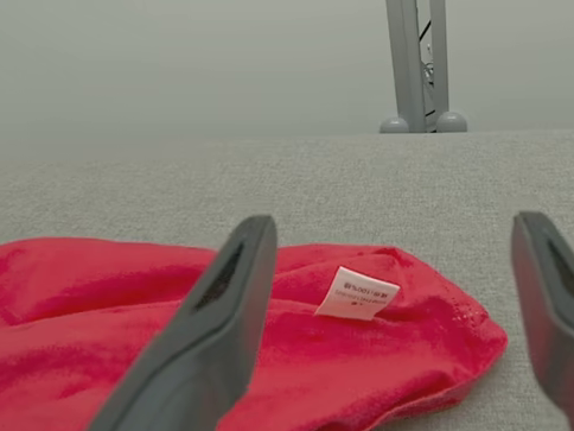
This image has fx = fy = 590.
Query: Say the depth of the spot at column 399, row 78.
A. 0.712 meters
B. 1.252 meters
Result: A
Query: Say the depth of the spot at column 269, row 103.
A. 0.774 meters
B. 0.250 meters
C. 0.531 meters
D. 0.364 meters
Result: A
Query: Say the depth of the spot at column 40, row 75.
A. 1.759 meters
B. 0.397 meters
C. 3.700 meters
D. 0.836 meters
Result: D
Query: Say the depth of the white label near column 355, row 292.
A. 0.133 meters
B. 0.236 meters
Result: B
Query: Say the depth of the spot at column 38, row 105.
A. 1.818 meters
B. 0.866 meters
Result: B
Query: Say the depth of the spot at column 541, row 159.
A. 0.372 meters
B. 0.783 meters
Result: A
